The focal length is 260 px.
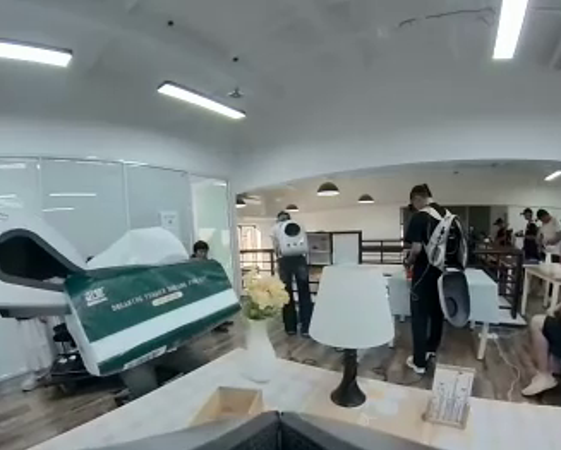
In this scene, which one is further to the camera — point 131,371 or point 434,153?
point 434,153

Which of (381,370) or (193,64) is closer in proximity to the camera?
(381,370)

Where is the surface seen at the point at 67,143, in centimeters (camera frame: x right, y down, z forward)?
(-251.6, -110.5, 267.9)

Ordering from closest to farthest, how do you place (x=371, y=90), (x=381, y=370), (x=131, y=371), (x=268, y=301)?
(x=268, y=301), (x=131, y=371), (x=381, y=370), (x=371, y=90)

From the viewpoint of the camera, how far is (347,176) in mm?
3893

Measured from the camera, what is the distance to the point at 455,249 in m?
1.840

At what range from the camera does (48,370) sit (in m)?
1.624

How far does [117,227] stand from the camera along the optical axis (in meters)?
3.109

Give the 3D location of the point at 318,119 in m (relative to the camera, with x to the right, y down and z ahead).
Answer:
(0.549, -1.588, 3.888)

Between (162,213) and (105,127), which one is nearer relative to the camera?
(105,127)

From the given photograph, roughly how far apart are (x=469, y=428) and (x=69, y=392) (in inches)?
111.11

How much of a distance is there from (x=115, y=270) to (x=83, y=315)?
0.168ft

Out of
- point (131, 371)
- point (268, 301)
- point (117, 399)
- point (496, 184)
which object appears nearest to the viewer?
point (268, 301)

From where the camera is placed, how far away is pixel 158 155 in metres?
3.667

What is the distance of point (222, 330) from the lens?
316.2 cm

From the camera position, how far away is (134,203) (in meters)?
3.341

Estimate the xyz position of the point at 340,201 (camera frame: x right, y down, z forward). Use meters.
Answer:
(1.302, -0.527, 5.689)

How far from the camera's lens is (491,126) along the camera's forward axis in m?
2.653

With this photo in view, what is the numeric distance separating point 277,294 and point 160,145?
12.228ft

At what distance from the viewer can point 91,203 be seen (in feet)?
9.429

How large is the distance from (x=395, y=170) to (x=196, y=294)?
3.766 m

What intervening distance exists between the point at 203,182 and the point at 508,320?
4.930 meters

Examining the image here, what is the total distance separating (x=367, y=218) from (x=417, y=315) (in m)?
3.729
